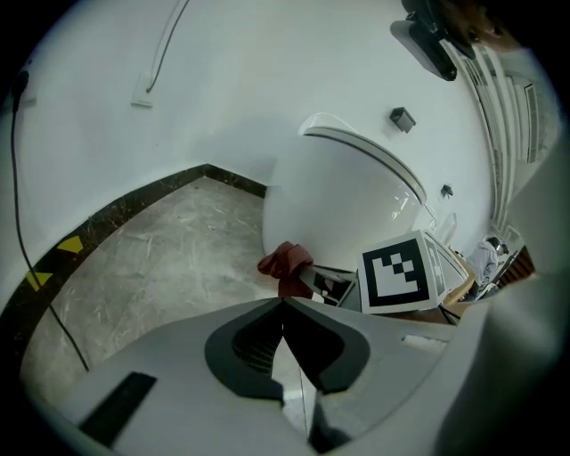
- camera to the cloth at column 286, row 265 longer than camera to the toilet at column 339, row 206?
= no
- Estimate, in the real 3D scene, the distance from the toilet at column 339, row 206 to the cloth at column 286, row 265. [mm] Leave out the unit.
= 141
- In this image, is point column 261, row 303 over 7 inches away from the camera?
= no
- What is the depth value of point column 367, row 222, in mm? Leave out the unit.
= 214
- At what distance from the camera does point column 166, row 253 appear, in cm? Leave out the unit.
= 30.5
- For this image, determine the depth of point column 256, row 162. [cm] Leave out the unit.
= 83.4
